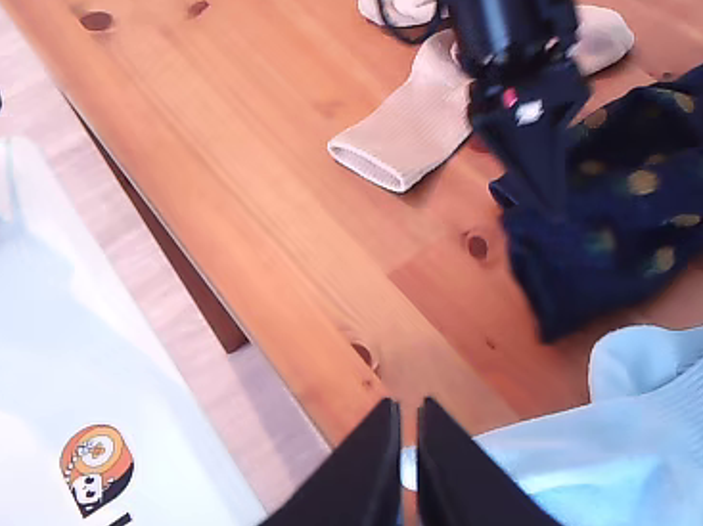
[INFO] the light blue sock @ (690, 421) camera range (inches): 16.7
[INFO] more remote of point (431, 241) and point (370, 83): point (370, 83)
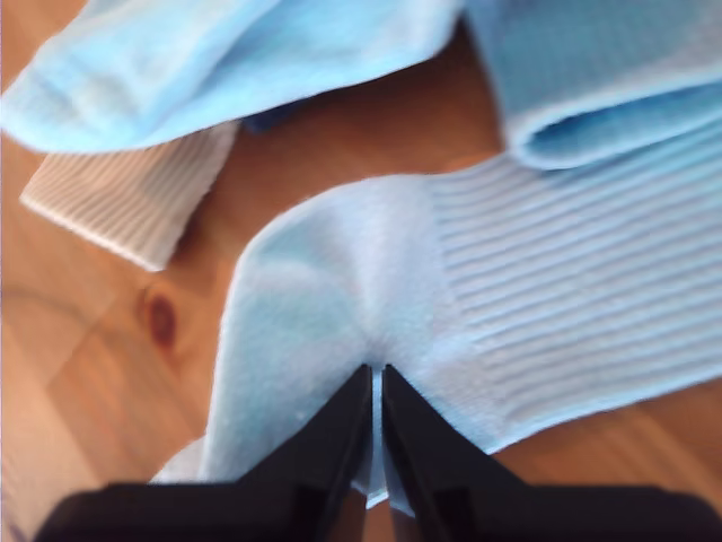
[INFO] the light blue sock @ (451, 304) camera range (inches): 5.1
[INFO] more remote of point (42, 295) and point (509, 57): point (42, 295)
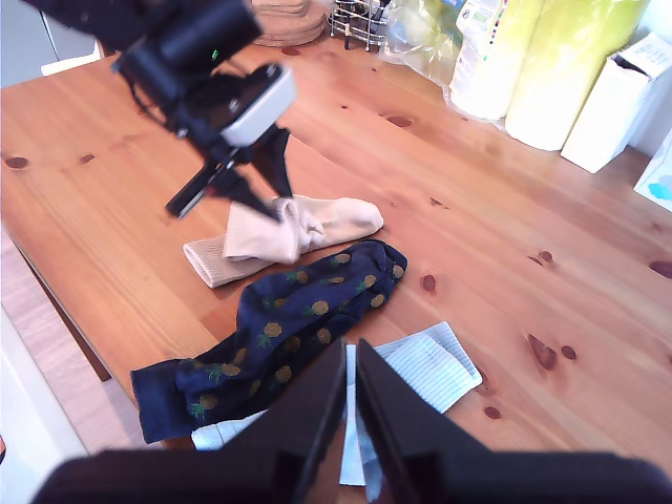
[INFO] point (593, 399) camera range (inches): 17.0
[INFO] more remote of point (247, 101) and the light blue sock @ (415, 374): light blue sock @ (415, 374)
